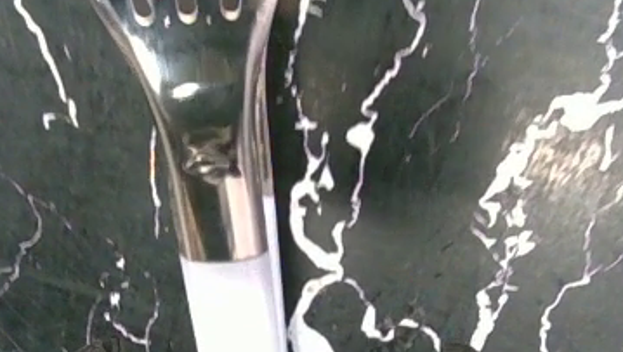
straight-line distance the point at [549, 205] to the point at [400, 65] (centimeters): 5.5
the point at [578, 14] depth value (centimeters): 18.6
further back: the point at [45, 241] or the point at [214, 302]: point at [45, 241]
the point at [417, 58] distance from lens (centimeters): 19.5
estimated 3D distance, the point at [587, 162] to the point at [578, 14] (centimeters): 3.8
